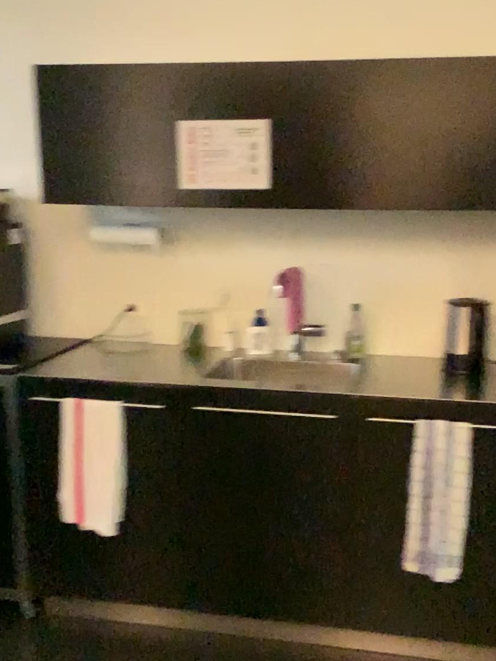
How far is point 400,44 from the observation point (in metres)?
3.17

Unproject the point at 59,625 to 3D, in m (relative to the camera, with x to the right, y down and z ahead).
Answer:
(-0.65, 1.02, 3.16)

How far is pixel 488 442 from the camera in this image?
108 inches

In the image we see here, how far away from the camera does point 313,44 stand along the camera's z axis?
3219mm

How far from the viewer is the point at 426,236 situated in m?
3.28

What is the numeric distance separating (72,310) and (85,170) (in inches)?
27.0

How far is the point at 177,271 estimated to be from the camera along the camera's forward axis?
349 cm

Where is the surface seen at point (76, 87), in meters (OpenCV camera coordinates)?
(-0.56, -0.79, 3.11)

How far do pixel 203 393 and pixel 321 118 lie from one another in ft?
3.07

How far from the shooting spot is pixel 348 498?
286 cm

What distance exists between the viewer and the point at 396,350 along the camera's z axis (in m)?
3.37

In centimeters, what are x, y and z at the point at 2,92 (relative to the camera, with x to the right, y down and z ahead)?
(-91, -88, 351)

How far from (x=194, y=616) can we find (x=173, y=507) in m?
0.40

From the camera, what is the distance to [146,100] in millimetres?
3051

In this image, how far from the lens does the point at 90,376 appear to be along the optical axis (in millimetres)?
3165

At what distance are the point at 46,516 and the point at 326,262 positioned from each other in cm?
132
